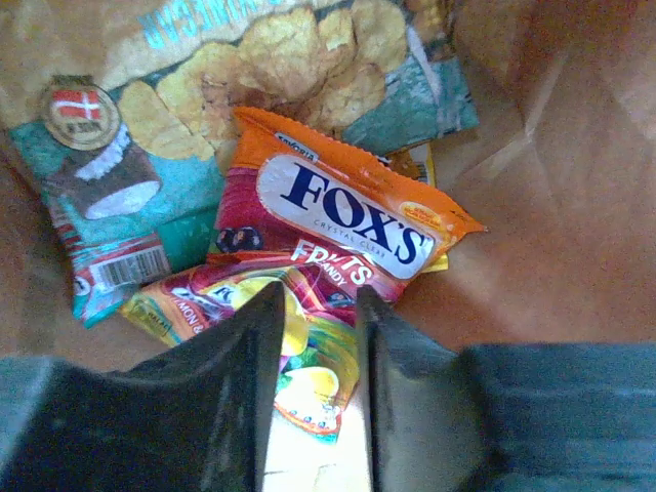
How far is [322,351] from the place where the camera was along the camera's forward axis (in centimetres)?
21.4

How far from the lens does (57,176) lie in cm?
19.4

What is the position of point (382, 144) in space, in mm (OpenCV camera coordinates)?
(27, -57, 232)

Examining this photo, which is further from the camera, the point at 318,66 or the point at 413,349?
the point at 318,66

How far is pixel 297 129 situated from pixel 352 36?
0.053m

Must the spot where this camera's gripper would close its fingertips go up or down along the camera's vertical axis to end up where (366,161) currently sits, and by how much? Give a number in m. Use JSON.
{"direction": "up", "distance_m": 0.058}

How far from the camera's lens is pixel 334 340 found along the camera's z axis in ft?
0.708

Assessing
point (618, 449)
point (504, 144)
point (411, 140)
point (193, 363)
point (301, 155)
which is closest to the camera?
point (618, 449)

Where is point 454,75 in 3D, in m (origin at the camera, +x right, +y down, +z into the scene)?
(0.063, -0.089, 0.213)

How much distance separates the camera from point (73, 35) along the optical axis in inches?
6.63

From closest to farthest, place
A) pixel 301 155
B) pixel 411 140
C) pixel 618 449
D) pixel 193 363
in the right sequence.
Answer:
pixel 618 449, pixel 193 363, pixel 301 155, pixel 411 140

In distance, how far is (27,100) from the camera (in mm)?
178

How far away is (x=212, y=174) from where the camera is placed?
0.209 metres

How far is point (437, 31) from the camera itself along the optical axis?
199 mm

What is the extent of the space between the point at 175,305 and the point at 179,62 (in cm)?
12.2

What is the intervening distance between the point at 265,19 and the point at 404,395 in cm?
18.1

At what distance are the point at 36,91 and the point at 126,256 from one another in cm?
8.7

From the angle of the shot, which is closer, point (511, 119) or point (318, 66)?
point (318, 66)

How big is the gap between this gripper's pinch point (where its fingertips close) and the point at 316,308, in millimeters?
64

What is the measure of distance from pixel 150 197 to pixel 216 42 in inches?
3.25

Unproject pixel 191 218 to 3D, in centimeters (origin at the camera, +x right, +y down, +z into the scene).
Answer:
(-7.8, -1.3, 21.7)

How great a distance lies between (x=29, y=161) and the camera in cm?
19.0

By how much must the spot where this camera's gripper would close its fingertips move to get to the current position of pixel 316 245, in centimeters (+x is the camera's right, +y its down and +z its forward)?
(-0.7, -1.6, 4.9)

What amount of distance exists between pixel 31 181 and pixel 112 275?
6.3 cm

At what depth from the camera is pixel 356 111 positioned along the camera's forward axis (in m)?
0.218

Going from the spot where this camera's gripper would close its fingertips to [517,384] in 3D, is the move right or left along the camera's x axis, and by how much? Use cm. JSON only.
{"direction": "right", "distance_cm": 1.8}

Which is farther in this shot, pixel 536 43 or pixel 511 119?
pixel 511 119
